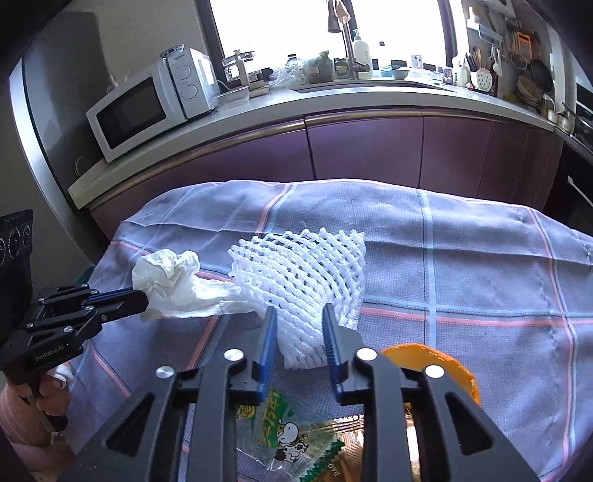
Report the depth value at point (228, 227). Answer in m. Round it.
That's 0.25m.

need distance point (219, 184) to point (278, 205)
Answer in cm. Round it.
Approximately 14cm.

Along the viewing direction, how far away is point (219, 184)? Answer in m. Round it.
Depth: 0.33m.

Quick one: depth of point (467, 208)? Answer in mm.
About 196mm.

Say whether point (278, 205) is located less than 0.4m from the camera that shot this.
Yes

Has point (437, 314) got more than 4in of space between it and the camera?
Yes

